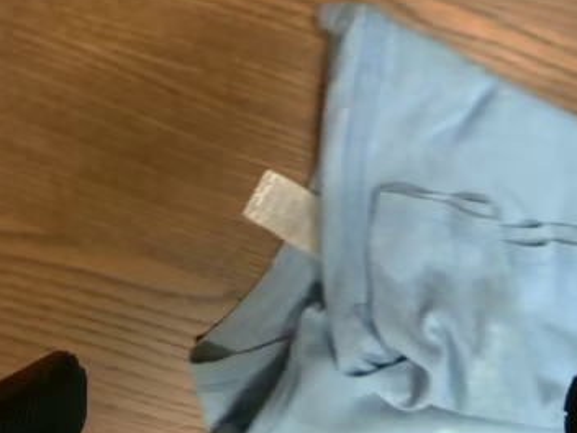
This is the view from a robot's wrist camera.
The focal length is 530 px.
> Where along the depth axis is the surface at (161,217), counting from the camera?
Close to 26.5cm.
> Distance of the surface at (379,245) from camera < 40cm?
yes
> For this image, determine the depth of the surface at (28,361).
Roughly 28.4cm.
